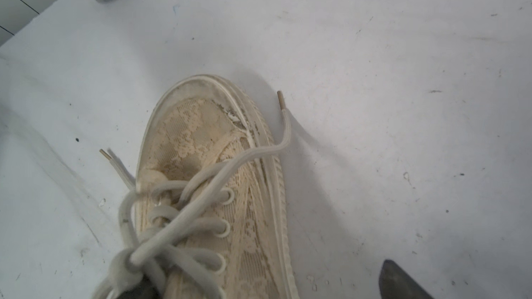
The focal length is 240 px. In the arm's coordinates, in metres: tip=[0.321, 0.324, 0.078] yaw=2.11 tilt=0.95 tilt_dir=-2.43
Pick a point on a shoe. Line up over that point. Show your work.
Shoe: at (230, 268)
Where the gripper would land: (278, 275)
Gap right in the image ≈ -0.017 m
Gap up in the image ≈ 0.002 m
Image right, in the arm's axes = (cos(yaw), sin(yaw)) = (cos(2.11), sin(2.11)) = (-0.513, 0.858)
Image up, in the arm's axes = (-sin(yaw), cos(yaw)) = (-0.858, -0.513)
Move = gap right × image right + gap up × image up = -0.017 × (-0.513, 0.858) + 0.002 × (-0.858, -0.513) = (0.007, -0.016) m
New position = tip + move = (0.321, 0.324) + (0.007, -0.016) = (0.328, 0.308) m
Length of the move = √(0.007² + (-0.016)²) = 0.017 m
Lined up before the move (within 0.02 m)? 0.017 < 0.02, so yes
